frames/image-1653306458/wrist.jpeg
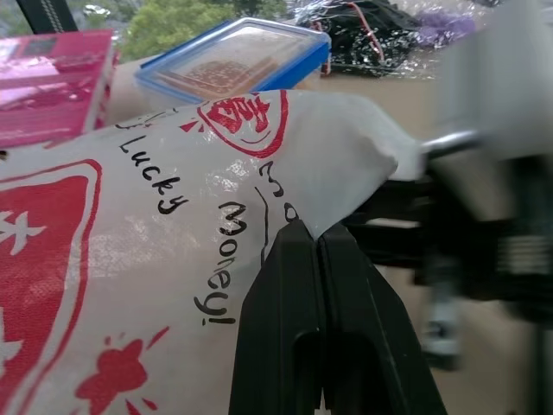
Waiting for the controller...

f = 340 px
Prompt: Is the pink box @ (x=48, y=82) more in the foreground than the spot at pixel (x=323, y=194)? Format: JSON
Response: {"answer": false}

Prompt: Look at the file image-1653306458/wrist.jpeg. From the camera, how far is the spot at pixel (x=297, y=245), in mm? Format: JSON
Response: {"answer_mm": 78}

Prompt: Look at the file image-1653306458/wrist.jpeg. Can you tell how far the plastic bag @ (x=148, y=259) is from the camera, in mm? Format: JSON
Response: {"answer_mm": 104}

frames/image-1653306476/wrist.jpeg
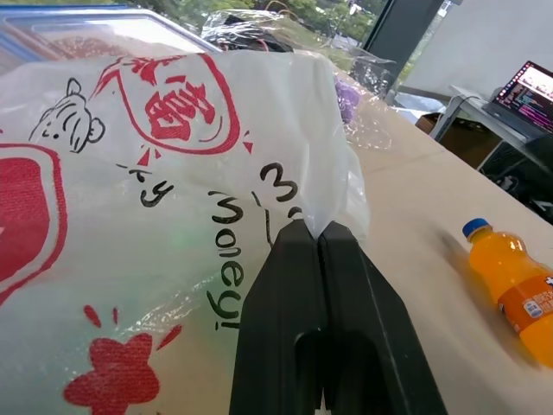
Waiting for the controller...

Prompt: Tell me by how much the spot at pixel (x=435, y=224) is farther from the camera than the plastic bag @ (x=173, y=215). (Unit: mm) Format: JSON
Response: {"answer_mm": 293}

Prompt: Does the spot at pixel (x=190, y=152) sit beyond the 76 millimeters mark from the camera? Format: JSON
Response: {"answer": true}

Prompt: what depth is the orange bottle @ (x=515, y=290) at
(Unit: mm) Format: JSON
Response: {"answer_mm": 301}

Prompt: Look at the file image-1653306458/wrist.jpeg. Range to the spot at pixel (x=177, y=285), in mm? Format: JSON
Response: {"answer_mm": 101}

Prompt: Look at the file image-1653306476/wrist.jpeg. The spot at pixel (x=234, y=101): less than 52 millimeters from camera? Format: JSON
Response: {"answer": false}

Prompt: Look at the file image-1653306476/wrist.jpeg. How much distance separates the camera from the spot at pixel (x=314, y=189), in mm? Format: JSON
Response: {"answer_mm": 102}

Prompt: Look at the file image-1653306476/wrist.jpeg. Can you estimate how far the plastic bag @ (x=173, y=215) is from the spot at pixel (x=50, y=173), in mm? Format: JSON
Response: {"answer_mm": 52}

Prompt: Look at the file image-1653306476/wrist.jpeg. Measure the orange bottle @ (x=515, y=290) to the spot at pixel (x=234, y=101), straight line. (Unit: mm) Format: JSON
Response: {"answer_mm": 312}

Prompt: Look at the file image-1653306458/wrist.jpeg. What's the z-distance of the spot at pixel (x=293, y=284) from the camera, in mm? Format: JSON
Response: {"answer_mm": 67}

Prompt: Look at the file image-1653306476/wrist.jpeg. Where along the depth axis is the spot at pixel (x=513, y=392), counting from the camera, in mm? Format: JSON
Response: {"answer_mm": 259}

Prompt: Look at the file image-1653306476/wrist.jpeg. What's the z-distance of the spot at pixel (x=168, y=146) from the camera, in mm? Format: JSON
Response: {"answer_mm": 126}

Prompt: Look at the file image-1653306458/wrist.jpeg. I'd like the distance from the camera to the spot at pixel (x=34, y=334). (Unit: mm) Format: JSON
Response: {"answer_mm": 93}

